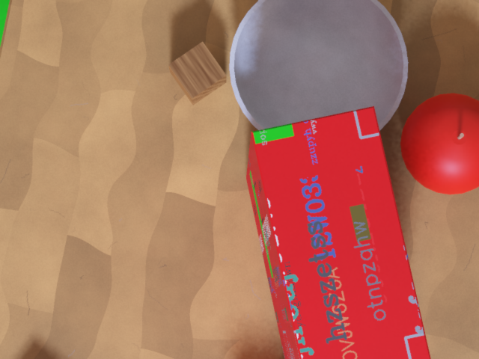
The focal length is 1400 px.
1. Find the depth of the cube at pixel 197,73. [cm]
90
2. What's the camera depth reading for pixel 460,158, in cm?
87
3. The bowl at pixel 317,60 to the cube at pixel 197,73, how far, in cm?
8
